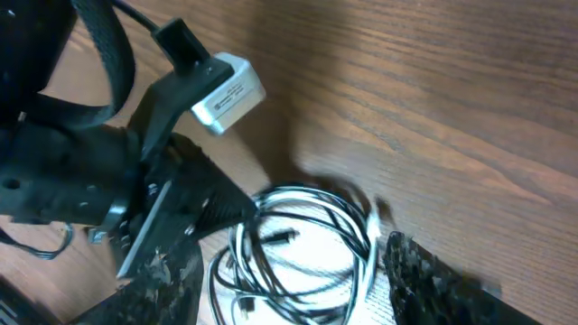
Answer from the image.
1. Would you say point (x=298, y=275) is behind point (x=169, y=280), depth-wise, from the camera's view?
Yes.
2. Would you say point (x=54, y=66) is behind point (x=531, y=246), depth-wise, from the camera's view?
No.
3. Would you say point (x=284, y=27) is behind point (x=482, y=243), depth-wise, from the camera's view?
Yes.
